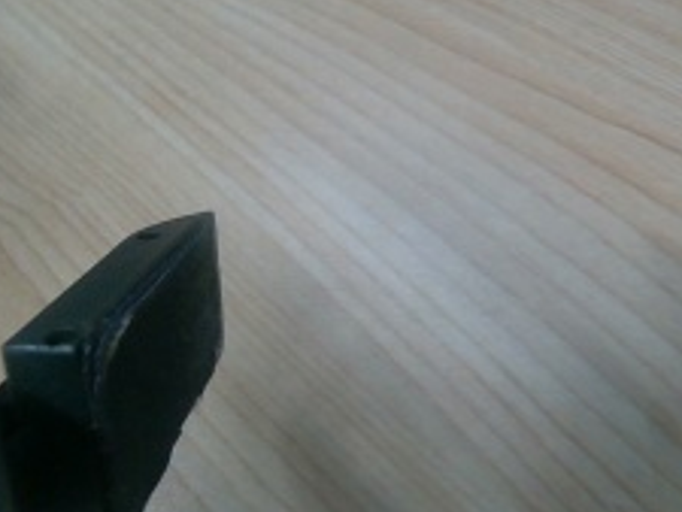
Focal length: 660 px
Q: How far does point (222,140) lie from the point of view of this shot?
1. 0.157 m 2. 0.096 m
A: 1.
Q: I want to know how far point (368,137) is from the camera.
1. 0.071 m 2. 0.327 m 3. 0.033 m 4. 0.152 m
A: 4.
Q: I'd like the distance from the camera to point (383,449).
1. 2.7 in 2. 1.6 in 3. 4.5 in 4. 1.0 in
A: 3.
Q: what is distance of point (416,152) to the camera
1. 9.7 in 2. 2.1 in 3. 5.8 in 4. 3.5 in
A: 3.
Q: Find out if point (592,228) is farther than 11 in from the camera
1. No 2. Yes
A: 1.
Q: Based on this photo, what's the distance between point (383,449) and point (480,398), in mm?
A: 19 mm.
